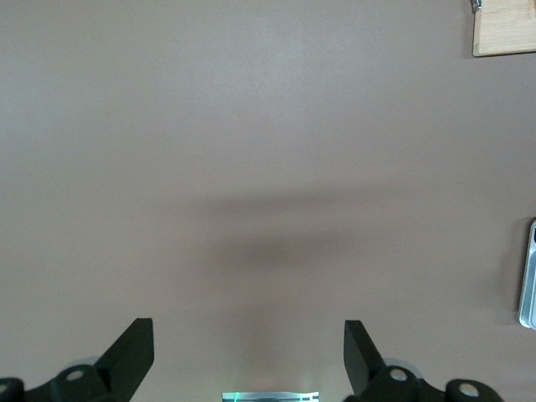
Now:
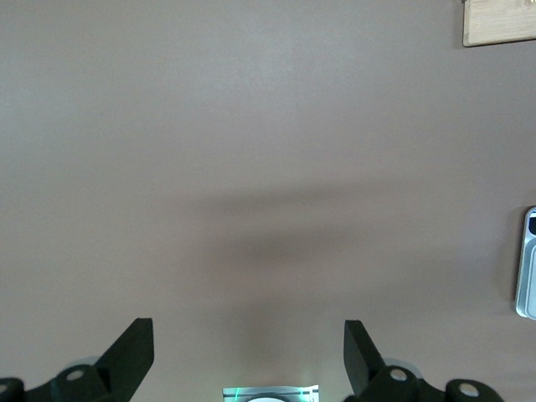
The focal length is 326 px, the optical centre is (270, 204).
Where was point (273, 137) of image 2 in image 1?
[281, 142]
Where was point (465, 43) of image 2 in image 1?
[474, 53]
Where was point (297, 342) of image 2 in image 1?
[299, 348]
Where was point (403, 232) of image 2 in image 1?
[408, 239]
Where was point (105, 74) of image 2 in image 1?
[115, 74]
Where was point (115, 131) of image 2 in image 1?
[122, 131]
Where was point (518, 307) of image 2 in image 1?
[522, 318]
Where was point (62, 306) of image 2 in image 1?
[62, 305]
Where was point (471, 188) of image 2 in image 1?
[477, 198]
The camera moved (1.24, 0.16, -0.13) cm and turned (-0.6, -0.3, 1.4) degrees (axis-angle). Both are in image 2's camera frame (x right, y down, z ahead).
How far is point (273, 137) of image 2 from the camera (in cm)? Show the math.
Same point in image 1: (281, 142)
Lens distortion: small
Without the rotation = (281, 142) rotated by (0.6, 0.3, -1.4) degrees = (281, 138)
Shift in x = 281 - 273 = 8 px, too small to triangulate
Depth ~ 52.9 cm
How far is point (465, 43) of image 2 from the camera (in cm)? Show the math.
Same point in image 1: (474, 53)
Lens distortion: small
Without the rotation = (474, 53) rotated by (0.6, 0.3, -1.4) degrees = (474, 43)
Shift in x = 474 - 465 = 9 px, too small to triangulate
Depth ~ 47.9 cm
